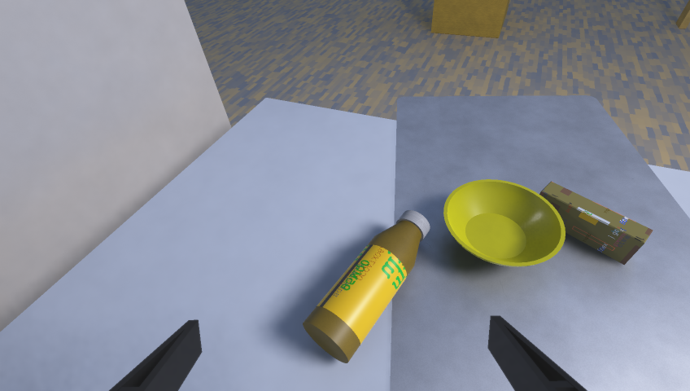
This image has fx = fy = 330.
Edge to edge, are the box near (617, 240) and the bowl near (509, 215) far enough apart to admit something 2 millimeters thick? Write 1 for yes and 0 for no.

1

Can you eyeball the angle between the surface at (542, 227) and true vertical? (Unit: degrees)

42

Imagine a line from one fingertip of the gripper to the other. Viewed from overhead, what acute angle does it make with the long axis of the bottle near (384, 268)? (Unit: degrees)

53

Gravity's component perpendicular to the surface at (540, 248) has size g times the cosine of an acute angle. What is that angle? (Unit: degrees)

48

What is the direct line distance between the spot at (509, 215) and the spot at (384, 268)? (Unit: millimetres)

158

